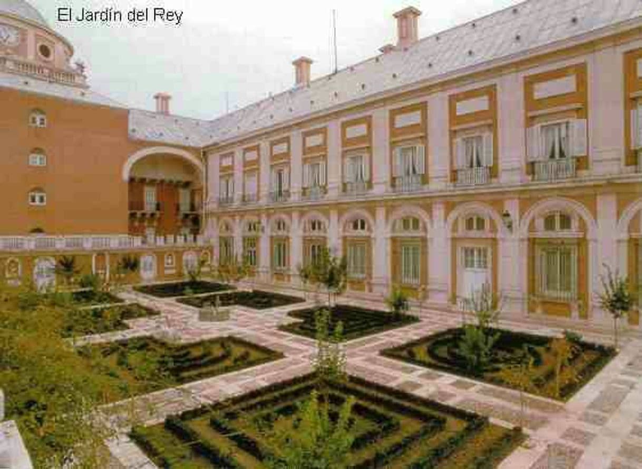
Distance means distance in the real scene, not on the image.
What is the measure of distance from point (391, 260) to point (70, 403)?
58.0ft

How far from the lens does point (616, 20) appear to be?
14.8 metres

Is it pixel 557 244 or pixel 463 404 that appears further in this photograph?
pixel 557 244

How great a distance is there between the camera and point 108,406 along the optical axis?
5070 mm

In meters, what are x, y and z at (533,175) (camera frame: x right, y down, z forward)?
(8.04, -2.23, 16.09)

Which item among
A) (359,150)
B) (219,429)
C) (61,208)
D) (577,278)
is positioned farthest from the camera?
(61,208)

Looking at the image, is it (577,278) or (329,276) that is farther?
(329,276)

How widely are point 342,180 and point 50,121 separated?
18825 mm

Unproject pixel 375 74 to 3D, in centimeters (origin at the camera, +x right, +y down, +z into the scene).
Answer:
(315, -926, 2461)

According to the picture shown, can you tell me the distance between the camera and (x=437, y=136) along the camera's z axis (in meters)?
19.0

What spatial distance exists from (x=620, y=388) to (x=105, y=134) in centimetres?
3045

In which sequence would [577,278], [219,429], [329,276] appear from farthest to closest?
[329,276] → [577,278] → [219,429]

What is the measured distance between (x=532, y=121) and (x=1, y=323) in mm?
17124

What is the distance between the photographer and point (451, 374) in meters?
10.3

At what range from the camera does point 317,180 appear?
25047 mm

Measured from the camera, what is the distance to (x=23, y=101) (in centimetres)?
2555

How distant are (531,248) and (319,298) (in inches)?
390

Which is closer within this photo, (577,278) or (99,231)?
(577,278)

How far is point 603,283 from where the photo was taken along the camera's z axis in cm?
1353

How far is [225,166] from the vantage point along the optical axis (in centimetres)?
3203

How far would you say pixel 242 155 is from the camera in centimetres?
3017

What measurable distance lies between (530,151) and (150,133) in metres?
27.3

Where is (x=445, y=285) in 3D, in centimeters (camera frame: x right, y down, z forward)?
(544, 223, 1858)
